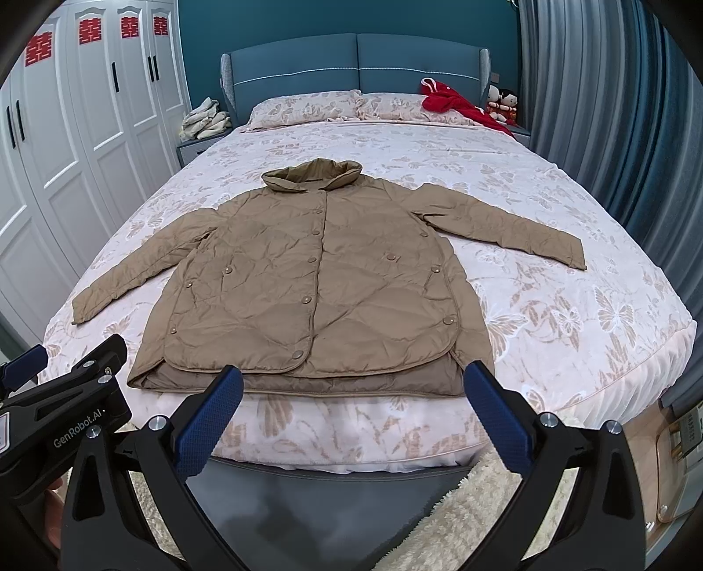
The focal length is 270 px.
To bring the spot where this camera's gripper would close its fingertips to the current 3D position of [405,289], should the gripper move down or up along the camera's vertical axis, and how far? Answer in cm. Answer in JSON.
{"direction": "up", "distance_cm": 3.0}

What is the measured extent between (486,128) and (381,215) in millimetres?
1320

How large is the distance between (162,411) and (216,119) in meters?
2.007

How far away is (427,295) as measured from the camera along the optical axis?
35.4cm

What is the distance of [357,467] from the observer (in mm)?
251

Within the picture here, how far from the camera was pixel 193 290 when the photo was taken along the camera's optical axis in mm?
389

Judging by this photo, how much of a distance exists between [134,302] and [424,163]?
2.932 feet

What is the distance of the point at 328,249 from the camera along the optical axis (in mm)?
433

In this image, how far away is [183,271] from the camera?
1.376 feet

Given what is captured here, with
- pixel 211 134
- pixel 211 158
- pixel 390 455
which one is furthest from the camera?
pixel 211 134

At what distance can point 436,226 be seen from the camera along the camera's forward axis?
0.494 m

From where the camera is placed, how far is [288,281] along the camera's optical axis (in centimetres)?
38.3

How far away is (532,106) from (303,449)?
250.0 centimetres

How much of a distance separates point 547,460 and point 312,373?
0.254 meters

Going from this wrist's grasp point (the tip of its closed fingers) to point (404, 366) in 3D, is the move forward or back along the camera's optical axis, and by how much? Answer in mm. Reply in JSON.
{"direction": "forward", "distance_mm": 153}

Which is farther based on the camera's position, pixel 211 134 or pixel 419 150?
pixel 211 134

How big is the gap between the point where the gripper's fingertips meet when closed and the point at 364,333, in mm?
182

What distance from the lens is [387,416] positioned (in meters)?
0.272

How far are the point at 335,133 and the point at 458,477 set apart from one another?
1.304m

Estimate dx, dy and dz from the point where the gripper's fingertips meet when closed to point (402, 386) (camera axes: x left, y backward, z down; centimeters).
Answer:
(-5.4, -14.2, 7.2)

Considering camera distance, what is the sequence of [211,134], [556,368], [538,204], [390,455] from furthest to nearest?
[211,134], [538,204], [556,368], [390,455]

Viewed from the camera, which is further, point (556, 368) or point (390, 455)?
point (556, 368)

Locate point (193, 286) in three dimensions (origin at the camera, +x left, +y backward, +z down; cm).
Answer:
(26.4, -39.7, 0.2)

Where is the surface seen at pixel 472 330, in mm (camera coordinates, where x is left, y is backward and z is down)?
(-157, -321, 59)

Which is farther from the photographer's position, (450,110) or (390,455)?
(450,110)

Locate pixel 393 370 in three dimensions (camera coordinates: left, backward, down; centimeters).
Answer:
(-4.6, -27.9, 9.2)

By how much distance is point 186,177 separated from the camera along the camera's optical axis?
2.848 feet
